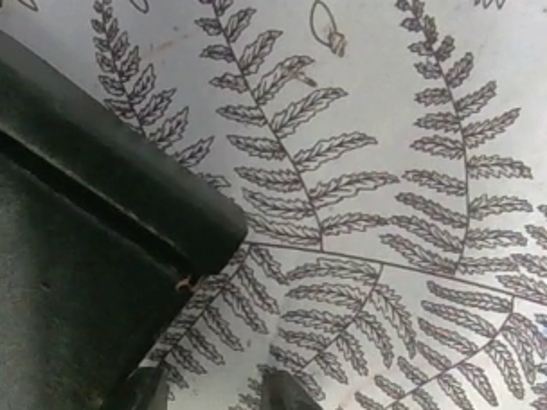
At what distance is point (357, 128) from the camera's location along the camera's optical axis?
13.9 cm

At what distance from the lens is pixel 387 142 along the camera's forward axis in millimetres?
139

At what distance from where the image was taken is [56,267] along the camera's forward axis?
0.12 m

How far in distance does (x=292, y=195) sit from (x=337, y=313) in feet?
0.08

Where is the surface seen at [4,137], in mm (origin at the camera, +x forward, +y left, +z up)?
(110, 39, 10)

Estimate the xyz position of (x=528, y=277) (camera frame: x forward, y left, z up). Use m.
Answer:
(0.145, -0.046, -0.014)

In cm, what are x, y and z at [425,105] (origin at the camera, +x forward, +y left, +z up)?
(13.8, -2.6, 1.7)

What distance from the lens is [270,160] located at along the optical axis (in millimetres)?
140

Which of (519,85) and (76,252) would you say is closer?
(76,252)

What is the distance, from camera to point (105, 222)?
0.374 ft

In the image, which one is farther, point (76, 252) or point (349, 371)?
point (349, 371)

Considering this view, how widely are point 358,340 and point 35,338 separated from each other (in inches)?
2.39

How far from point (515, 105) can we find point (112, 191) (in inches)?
2.78

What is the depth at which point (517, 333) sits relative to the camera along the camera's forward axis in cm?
14.7

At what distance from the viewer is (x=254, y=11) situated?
135mm

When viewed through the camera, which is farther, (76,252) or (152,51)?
(152,51)

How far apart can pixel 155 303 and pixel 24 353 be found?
0.02 m

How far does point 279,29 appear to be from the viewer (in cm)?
13.5

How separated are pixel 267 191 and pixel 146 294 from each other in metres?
0.03

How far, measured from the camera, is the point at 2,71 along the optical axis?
0.355ft
